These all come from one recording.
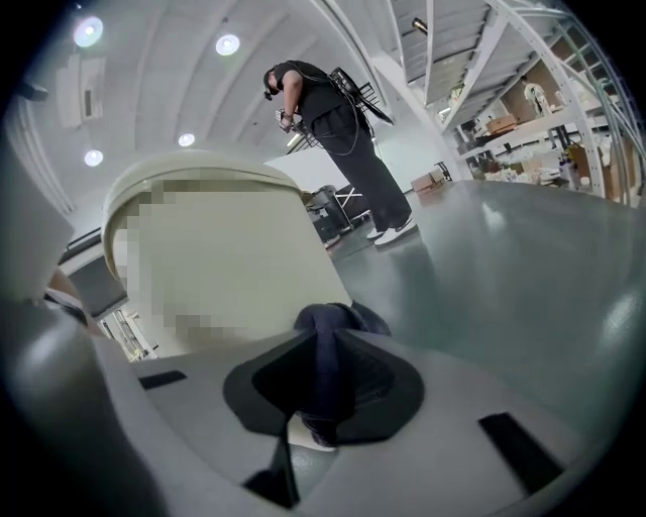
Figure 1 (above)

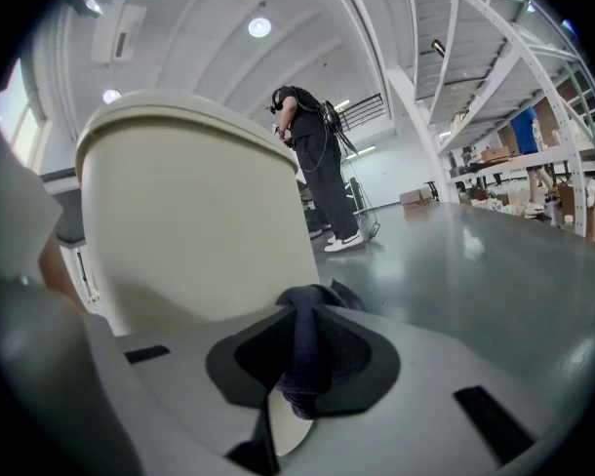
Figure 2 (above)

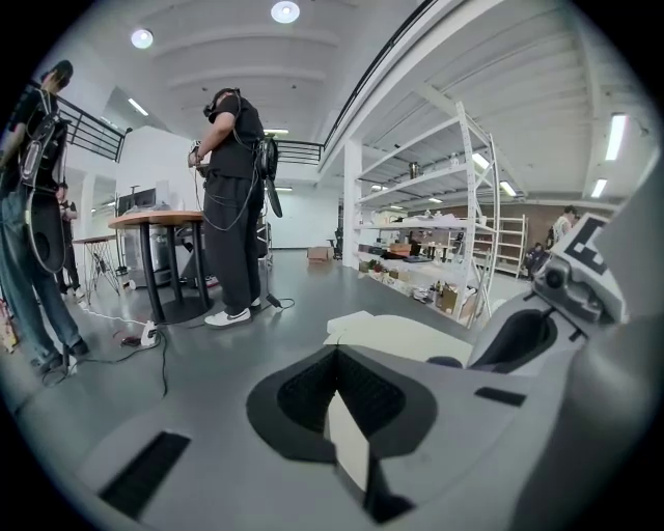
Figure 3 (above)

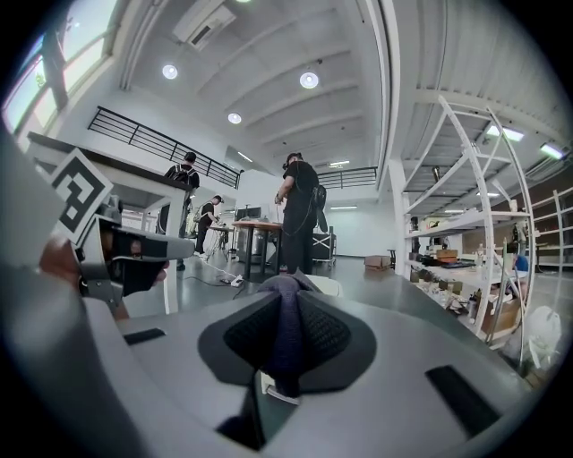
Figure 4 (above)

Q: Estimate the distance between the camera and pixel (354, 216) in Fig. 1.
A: In camera coordinates, pixel (354, 216) in Fig. 1 has a depth of 2.72 m.
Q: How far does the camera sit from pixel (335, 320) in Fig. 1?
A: The camera sees pixel (335, 320) in Fig. 1 at a depth of 0.11 m.
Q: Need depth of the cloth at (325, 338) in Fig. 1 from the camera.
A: The z-distance from the camera to the cloth at (325, 338) in Fig. 1 is 0.10 m.
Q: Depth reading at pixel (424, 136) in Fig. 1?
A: From the lens, pixel (424, 136) in Fig. 1 is about 3.68 m away.
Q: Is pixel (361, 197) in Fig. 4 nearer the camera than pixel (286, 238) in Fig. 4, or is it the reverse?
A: Of pixel (361, 197) in Fig. 4 and pixel (286, 238) in Fig. 4, the camera is closer to pixel (286, 238) in Fig. 4.
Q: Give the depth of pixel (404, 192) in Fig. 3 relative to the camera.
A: The distance between the camera and pixel (404, 192) in Fig. 3 comes out to 1.71 m.
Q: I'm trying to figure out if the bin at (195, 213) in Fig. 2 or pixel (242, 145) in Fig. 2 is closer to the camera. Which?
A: The nearer to the camera, of the bin at (195, 213) in Fig. 2 and pixel (242, 145) in Fig. 2, is the bin at (195, 213) in Fig. 2.
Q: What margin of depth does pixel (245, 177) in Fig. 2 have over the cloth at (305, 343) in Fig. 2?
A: The distance from the camera to pixel (245, 177) in Fig. 2 exceeds that to the cloth at (305, 343) in Fig. 2 by 0.03 m.
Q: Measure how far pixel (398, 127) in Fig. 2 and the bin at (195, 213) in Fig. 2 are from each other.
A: A straight line from pixel (398, 127) in Fig. 2 to the bin at (195, 213) in Fig. 2 would be 5.68 m long.
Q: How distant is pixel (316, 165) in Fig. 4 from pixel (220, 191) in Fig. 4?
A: The distance of pixel (220, 191) in Fig. 4 from pixel (316, 165) in Fig. 4 is about 5.51 m.
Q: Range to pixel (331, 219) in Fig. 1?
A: The distance from the camera to pixel (331, 219) in Fig. 1 is 2.62 m.
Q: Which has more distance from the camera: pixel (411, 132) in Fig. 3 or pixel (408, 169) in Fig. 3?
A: Of pixel (408, 169) in Fig. 3 and pixel (411, 132) in Fig. 3, the one with the larger depth is pixel (411, 132) in Fig. 3.
